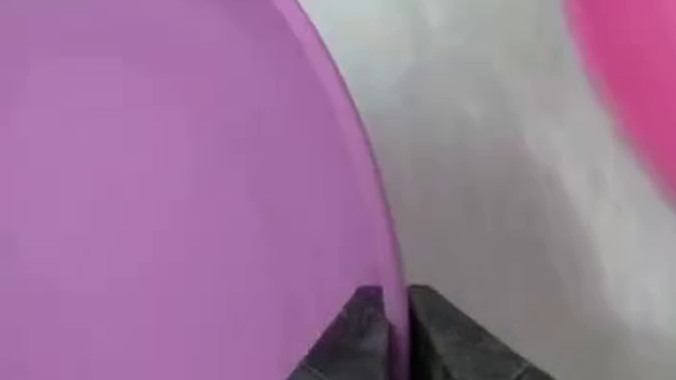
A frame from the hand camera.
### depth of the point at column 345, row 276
approximately 114 mm

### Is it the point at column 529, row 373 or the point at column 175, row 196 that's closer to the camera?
the point at column 529, row 373

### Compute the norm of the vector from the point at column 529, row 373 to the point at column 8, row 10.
approximately 145 mm

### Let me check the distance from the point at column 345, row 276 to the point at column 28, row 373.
approximately 99 mm

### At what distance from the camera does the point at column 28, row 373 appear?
approximately 161 mm

